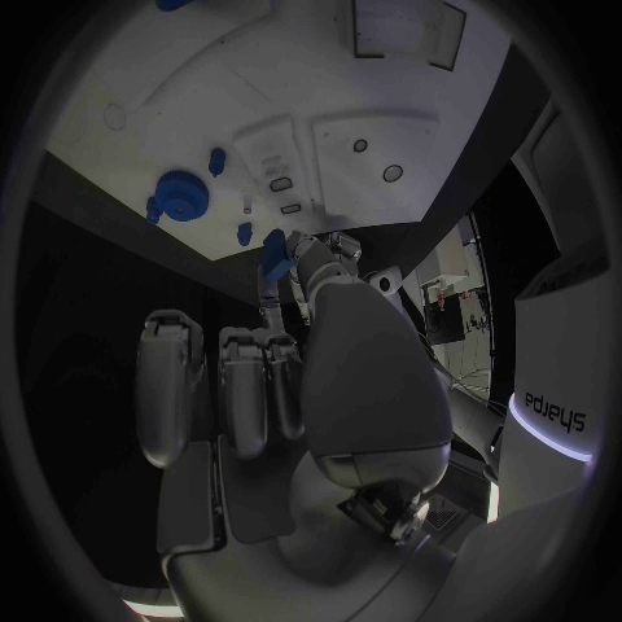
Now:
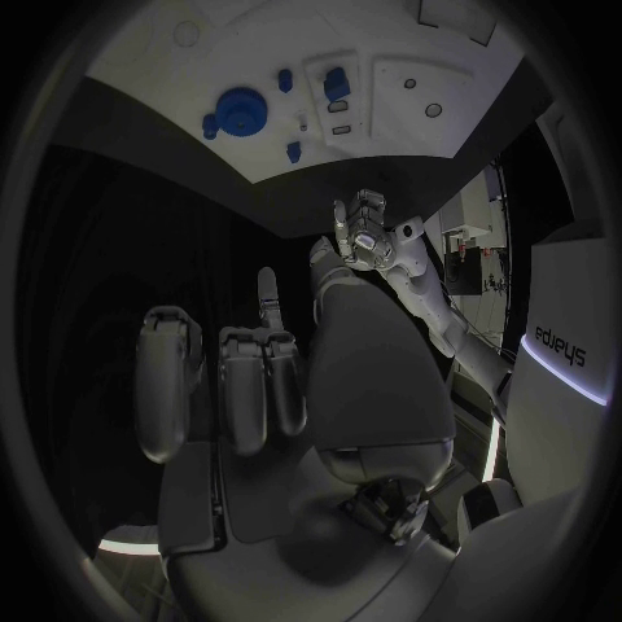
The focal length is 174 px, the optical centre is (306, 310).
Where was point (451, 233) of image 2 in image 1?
[429, 285]
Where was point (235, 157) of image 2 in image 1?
[187, 237]
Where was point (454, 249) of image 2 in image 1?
[433, 299]
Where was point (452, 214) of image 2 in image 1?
[429, 267]
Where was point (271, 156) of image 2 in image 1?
[223, 237]
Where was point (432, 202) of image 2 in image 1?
[403, 266]
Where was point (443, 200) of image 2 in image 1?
[415, 262]
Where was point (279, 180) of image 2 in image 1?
[238, 259]
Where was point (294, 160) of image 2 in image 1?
[245, 242]
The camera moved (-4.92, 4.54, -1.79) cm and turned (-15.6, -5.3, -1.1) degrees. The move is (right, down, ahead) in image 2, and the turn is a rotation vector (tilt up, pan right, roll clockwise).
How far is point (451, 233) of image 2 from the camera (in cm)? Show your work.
In image 1: (429, 285)
Lens distortion: too large to triangulate
Estimated depth ≈ 133.1 cm
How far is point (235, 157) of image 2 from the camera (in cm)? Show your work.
In image 1: (187, 237)
Lens distortion: too large to triangulate
Estimated depth ≈ 23.2 cm
